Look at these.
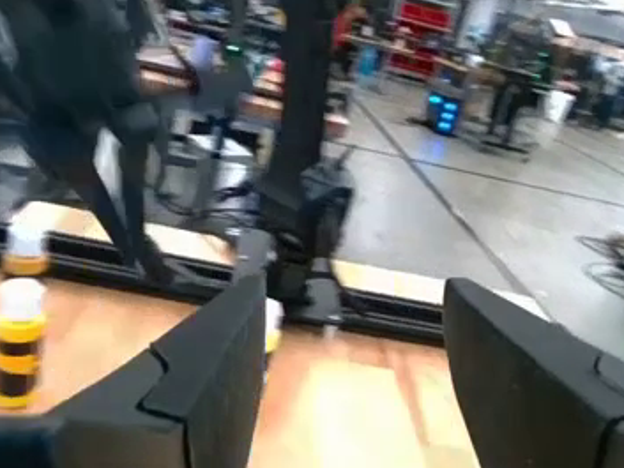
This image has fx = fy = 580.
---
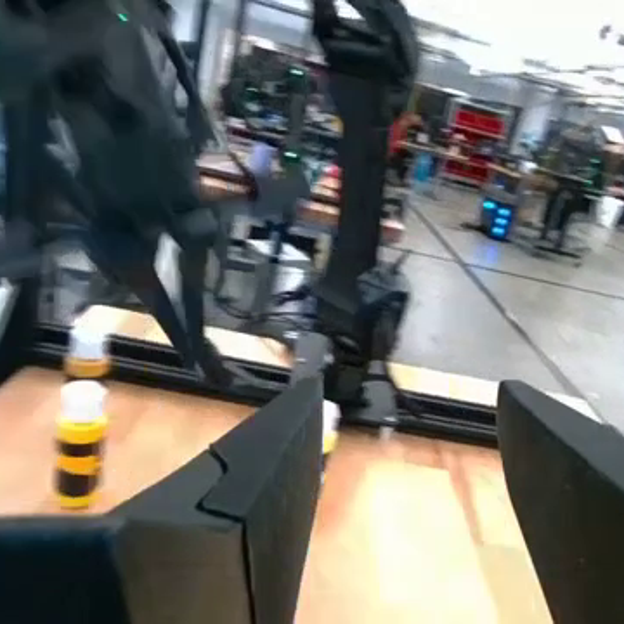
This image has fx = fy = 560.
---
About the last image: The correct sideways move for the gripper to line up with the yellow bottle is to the left.
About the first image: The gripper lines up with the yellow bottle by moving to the left.
